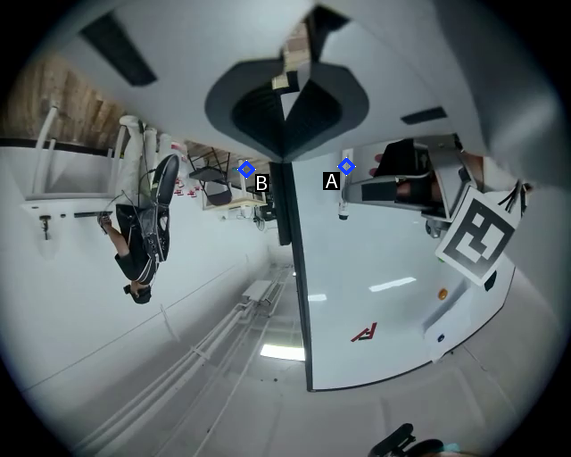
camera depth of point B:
8.3 feet
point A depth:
0.5 feet
